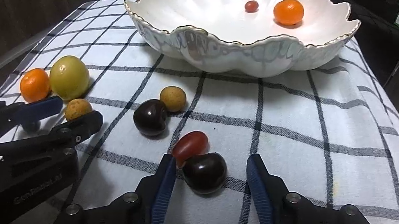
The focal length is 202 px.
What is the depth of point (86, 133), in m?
0.13
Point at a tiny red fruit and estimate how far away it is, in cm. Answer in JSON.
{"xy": [251, 5], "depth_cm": 29.8}
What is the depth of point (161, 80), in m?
0.20
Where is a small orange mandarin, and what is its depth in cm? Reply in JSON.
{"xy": [289, 11], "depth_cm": 25.1}
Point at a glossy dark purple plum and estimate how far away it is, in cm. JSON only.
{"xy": [204, 172], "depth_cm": 11.6}
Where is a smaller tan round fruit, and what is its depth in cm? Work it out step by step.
Pixel: (173, 99)
Edges: (173, 86), (173, 113)
Size in pixels = 113 − 86 = 27 px
True size ≈ 2.3 cm
Depth = focal length × true size ÷ size in pixels = 202 × 2.3 ÷ 27 = 17.2 cm
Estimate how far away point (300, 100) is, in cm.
18.1
